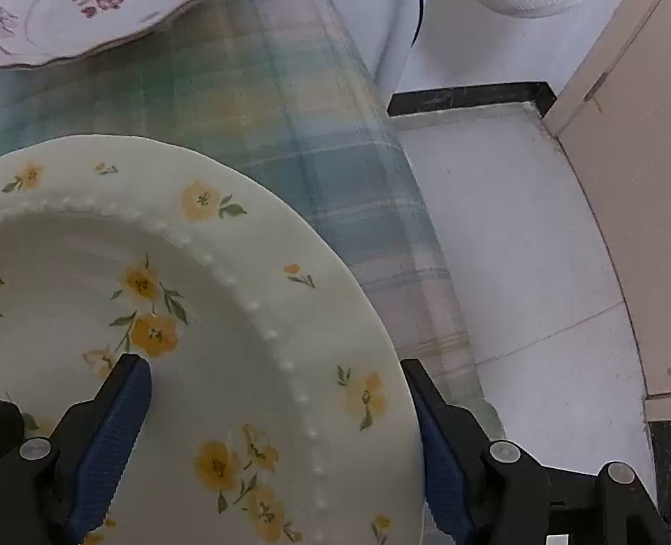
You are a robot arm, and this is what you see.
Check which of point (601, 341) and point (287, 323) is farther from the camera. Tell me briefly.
My answer is point (601, 341).
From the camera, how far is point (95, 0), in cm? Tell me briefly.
Maybe 19.8 centimeters.
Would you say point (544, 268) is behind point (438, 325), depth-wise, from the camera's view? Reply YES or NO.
YES.
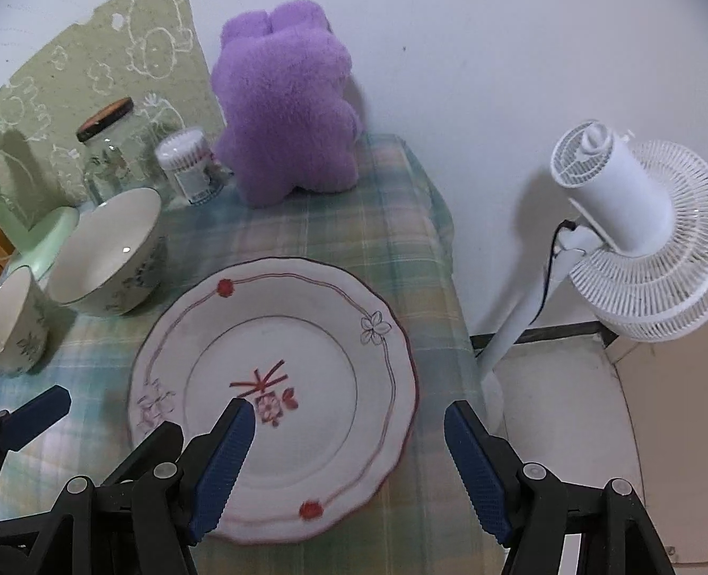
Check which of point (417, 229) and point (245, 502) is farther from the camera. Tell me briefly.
My answer is point (417, 229).
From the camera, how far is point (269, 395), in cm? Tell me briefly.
Maybe 18.8 centimeters.
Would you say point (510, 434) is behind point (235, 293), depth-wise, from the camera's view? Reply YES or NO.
YES.
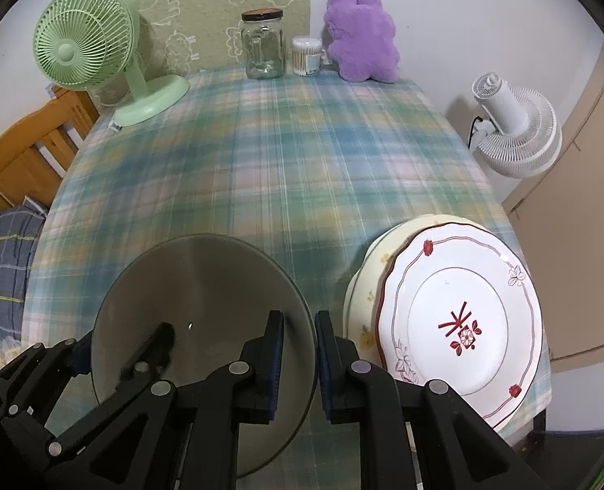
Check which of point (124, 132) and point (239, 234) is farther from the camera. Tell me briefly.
My answer is point (124, 132).
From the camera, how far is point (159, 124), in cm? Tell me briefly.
Maybe 34.0 centimeters.
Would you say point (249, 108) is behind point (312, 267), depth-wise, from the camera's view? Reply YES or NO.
YES.
